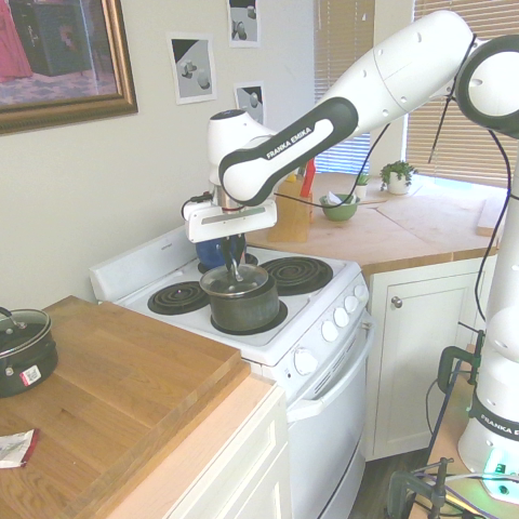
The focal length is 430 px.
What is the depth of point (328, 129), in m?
0.628
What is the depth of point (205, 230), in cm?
89.0
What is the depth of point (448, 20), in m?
0.548
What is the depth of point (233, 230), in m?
0.913
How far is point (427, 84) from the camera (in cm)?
58.4
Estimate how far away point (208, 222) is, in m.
0.884
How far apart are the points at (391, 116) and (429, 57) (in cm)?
9.1
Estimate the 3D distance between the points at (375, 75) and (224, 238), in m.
0.450
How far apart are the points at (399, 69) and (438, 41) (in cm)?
5.5
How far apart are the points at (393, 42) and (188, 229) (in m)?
0.490
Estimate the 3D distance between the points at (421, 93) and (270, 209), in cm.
39.3
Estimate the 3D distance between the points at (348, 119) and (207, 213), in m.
0.358
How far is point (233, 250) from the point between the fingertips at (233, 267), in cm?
4.7
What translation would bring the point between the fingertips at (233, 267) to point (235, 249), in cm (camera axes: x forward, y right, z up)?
-3.8, 0.6, 4.1
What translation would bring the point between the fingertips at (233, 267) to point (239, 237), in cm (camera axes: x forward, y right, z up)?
-5.1, 1.6, 6.7
